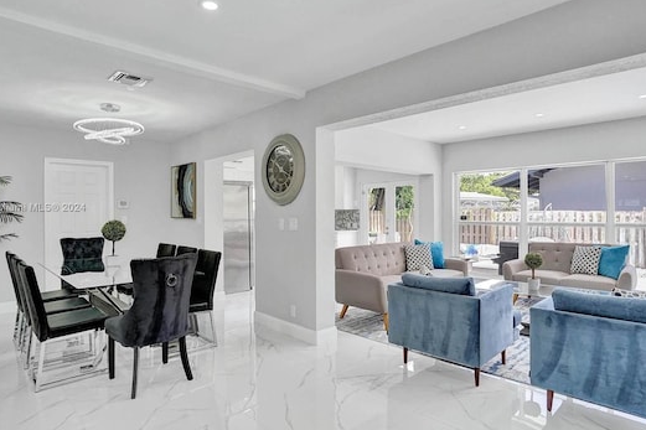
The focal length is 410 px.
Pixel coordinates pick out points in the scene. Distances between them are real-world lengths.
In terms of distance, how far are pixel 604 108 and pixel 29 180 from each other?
7.47 meters

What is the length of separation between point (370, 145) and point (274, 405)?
4.28 m

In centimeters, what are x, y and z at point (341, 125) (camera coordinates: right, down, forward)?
(18, -84, 389)

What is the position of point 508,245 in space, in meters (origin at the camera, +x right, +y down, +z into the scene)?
(3.19, 0.53, 7.09)

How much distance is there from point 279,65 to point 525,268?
497 centimetres

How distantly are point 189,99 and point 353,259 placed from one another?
2.68 metres

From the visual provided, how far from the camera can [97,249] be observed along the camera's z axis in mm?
5028

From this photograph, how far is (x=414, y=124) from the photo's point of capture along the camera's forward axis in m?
5.98

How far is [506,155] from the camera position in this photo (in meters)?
6.86

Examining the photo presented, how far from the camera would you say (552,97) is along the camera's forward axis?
15.1ft

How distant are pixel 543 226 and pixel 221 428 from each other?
6072mm

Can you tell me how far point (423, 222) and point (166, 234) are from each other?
450cm

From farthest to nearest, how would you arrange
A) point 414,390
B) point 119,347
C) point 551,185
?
point 551,185
point 119,347
point 414,390

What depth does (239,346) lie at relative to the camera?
3947 mm

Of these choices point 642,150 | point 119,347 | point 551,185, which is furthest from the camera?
point 551,185

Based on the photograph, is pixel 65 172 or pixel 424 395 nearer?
pixel 424 395

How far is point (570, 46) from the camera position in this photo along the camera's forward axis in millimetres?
2347

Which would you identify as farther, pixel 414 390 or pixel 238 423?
pixel 414 390

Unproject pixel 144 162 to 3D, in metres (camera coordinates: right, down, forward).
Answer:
(-2.82, -0.82, 6.52)

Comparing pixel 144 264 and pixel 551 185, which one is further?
pixel 551 185

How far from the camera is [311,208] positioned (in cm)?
408

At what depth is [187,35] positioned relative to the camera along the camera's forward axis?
9.12ft

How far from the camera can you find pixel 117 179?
626 cm
